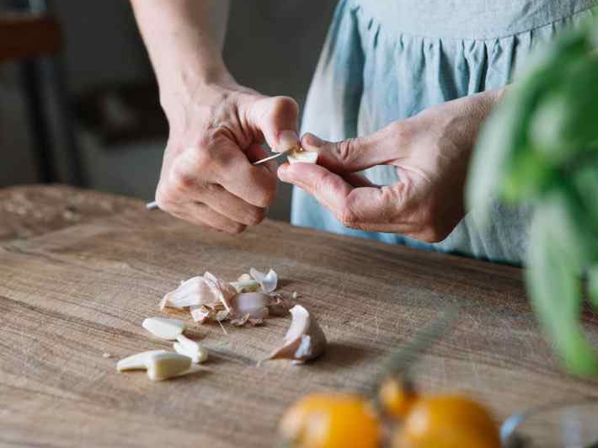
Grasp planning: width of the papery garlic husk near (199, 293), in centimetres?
2.2 cm

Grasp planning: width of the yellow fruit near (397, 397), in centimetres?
2.1 cm

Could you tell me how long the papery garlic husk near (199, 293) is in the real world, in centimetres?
5.4 cm

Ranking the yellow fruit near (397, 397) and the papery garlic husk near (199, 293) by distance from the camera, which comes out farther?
the papery garlic husk

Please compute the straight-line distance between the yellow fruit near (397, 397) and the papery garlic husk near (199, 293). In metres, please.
0.343 m

